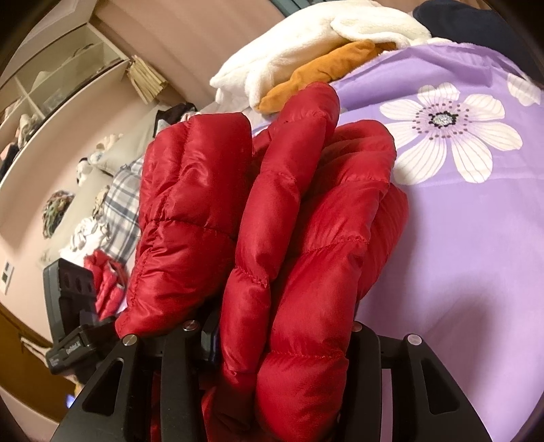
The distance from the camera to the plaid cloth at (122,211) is 75.8 centimetres.
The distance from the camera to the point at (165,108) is 122.7 centimetres.
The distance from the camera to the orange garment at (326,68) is 30.4 centimetres.
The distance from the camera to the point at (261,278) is 6.7 centimetres.
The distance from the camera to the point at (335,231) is 6.9 centimetres.
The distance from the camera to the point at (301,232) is 7.9 centimetres.
